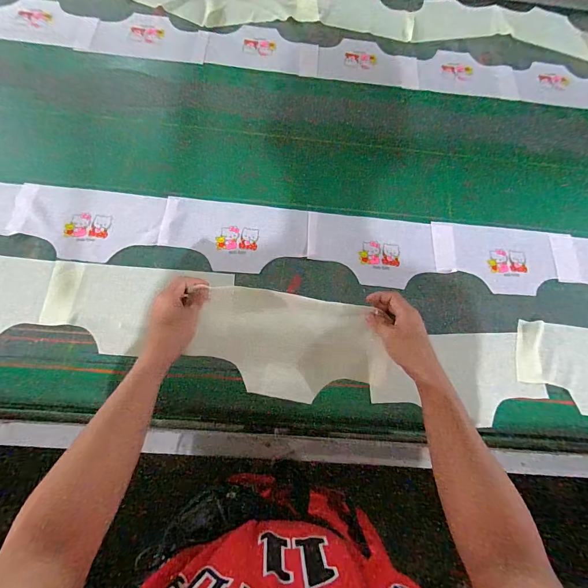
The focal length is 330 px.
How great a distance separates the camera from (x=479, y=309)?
0.64 meters

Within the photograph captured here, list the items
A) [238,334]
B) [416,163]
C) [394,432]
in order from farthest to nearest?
[416,163], [394,432], [238,334]

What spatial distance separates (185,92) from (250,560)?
980mm

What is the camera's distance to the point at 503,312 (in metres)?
0.64

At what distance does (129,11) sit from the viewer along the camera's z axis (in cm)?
87.5

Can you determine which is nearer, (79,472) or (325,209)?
(79,472)

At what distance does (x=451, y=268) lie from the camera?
0.67m

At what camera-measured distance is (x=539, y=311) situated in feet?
2.15

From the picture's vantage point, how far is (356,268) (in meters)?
0.66

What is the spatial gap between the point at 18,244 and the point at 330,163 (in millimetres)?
745

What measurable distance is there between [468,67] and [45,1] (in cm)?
114.2

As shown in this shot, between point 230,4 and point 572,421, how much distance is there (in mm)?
1252

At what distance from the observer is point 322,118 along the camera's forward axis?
899mm

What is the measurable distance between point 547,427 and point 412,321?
383mm

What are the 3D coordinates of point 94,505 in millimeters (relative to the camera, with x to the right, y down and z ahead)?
(-208, 220, 346)

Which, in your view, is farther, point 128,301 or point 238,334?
point 128,301

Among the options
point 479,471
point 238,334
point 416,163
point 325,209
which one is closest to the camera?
point 479,471

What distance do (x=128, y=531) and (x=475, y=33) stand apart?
135.4cm

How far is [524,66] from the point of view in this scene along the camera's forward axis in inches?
35.93

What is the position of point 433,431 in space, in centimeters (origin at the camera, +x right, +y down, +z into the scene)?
(18.3, 18.1, 43.7)

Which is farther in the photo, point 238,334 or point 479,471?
point 238,334

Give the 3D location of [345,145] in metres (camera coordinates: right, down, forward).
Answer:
(0.142, -0.409, 0.915)

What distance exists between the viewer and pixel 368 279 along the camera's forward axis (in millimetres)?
655
